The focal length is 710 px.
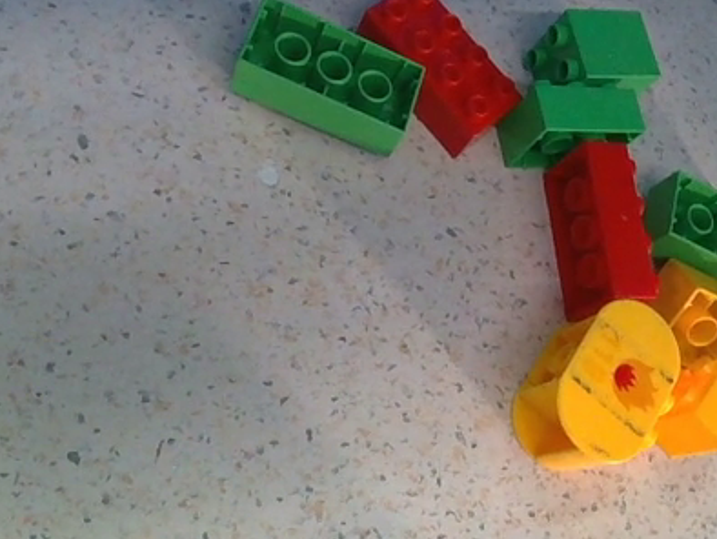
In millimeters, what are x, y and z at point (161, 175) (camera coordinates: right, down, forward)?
(-68, -32, 249)

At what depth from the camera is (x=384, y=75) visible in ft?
0.870

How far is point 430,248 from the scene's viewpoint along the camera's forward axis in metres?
0.272

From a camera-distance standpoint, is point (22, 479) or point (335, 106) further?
point (335, 106)

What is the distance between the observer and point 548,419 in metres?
0.250

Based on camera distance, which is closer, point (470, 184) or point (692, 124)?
point (470, 184)

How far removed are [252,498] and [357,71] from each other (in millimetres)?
159

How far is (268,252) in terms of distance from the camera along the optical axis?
252mm

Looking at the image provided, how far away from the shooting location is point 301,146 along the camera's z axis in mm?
270

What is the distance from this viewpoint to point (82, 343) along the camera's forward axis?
22.2 cm

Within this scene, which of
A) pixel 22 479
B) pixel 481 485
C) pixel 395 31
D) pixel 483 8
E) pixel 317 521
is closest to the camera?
pixel 22 479

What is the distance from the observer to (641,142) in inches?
12.80

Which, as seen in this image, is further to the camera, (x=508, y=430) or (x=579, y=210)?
(x=579, y=210)

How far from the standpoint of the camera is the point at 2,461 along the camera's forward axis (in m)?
0.204

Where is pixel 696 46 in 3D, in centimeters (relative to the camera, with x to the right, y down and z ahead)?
(16.9, -11.1, 35.9)

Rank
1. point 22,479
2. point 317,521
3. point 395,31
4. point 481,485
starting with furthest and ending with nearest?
point 395,31
point 481,485
point 317,521
point 22,479

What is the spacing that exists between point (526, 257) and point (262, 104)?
11.8 cm

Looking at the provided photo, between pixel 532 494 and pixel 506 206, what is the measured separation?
0.374 ft

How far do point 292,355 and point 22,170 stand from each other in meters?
0.107

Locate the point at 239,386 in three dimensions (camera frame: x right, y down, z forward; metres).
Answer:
(-0.039, 0.039, 0.232)

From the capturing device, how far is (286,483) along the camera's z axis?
8.91 inches

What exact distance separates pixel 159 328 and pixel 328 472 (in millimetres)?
73

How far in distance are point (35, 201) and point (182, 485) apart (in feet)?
0.339
